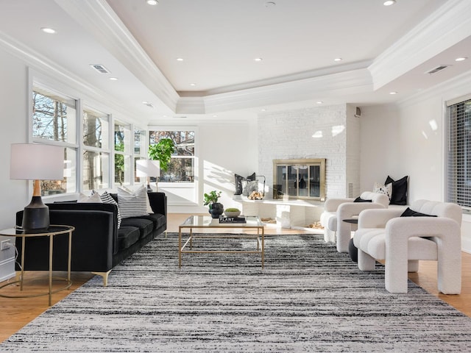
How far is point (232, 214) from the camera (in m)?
4.79
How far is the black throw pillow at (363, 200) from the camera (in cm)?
536.3
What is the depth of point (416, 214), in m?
3.85
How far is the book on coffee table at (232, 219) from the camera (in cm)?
460.9
